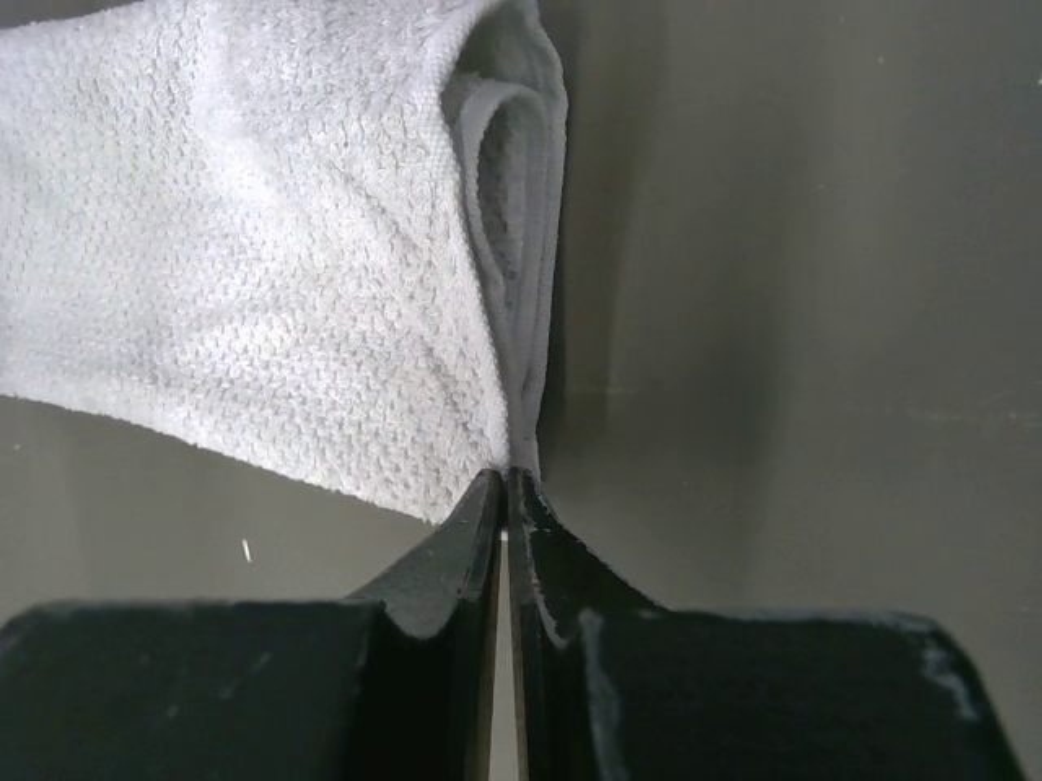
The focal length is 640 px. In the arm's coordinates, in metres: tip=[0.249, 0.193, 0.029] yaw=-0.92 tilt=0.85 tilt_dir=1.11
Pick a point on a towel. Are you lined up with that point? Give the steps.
Towel: at (280, 207)
Where the gripper would land, going straight down: (537, 466)
Gap right in the picture ≈ -0.062 m
Gap up in the picture ≈ 0.066 m
Picture right, in the arm's axes = (cos(yaw), sin(yaw)) = (cos(-0.92), sin(-0.92)) = (0.606, -0.796)
Picture up, in the arm's axes = (-sin(yaw), cos(yaw)) = (0.796, 0.606)
Move = gap right × picture right + gap up × picture up = -0.062 × (0.606, -0.796) + 0.066 × (0.796, 0.606) = (0.015, 0.089) m
Target = tip + move = (0.249, 0.193) + (0.015, 0.089) = (0.264, 0.282) m
Length of the move = √(0.015² + 0.089²) = 0.090 m
Lined up (within 0.02 m)? 0.090 ≥ 0.02, so no
